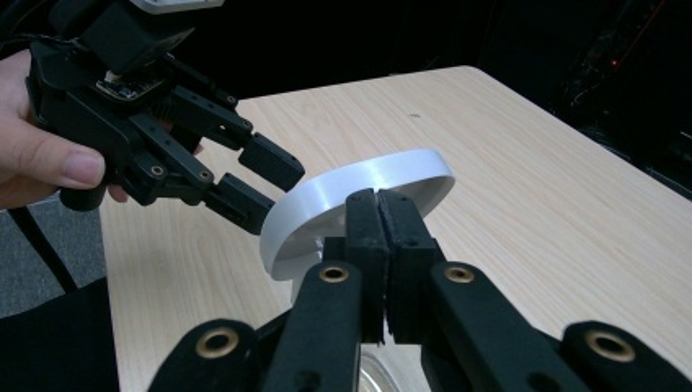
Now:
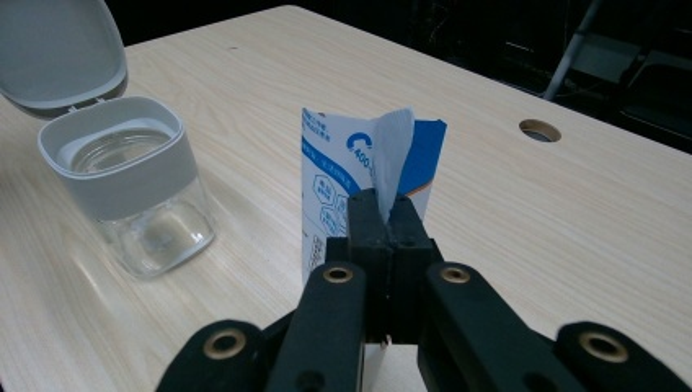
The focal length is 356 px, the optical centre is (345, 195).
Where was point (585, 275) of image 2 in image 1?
out of view
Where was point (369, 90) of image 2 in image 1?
[584, 221]
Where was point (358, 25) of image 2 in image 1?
[500, 74]
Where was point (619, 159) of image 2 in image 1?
out of view
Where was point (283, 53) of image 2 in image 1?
[471, 135]
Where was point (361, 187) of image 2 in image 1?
moved
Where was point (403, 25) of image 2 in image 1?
[553, 86]
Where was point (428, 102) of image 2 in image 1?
[668, 261]
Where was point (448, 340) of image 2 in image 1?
on the gripper
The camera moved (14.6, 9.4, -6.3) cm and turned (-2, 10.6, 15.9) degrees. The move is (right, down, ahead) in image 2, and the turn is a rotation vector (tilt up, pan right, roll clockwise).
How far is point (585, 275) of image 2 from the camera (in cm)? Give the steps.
Same point in image 1: out of view, so can't triangulate
Estimated depth ≈ 28.6 cm
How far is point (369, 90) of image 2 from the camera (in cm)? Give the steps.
Same point in image 1: (584, 221)
Lens distortion: small
With the camera's turn undone = (584, 221) rotated by (2, -10.6, -15.9) degrees = (496, 155)
Shift in x = 496 - 369 = 127 px
Pixels from centre = 496 - 345 = 151 px
Depth = (focal length * move right - pixels from centre * move ahead) / shift = (356 * 14.6 - 151 * (-6.3)) / 127 = (5197.6 - (-951.3)) / 127 = 6148.9 / 127 = 48.4 cm
